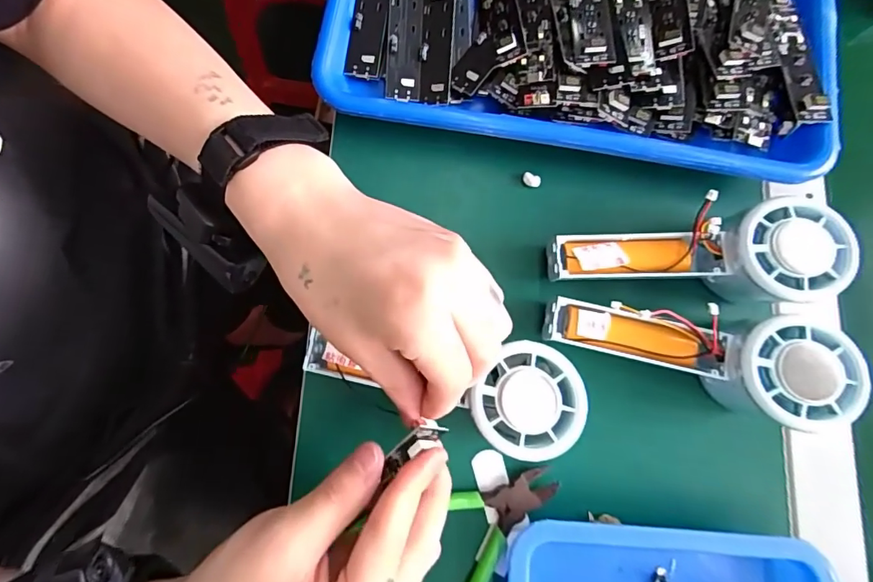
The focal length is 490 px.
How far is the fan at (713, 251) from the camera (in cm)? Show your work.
Edge pixels: (554, 237), (860, 255)
Actual size ≈ 18.8 cm
Size in the image = √((860 - 554)² + (255 - 237)²) = 307 px
Depth = focal length × actual size / size in the image = 490 × 18.8 / 307 = 30.0 cm
